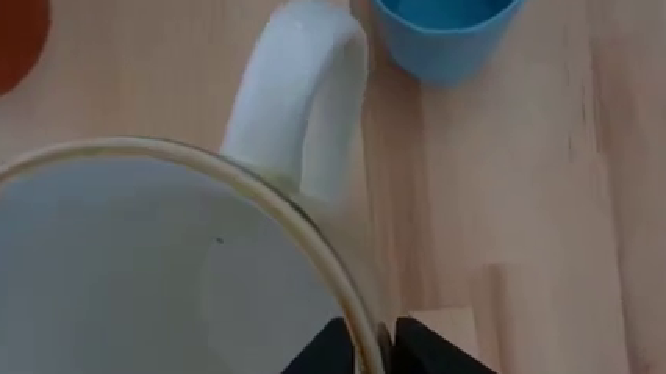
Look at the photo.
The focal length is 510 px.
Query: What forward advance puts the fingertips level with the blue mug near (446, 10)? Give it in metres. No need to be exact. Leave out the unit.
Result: 0.27
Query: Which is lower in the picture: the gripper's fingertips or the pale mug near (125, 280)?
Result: The gripper's fingertips.
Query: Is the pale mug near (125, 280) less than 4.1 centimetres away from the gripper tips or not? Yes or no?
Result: No.
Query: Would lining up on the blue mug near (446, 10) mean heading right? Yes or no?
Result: Yes.
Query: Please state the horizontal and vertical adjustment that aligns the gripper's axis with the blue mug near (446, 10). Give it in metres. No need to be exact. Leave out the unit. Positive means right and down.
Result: 0.06, -0.09
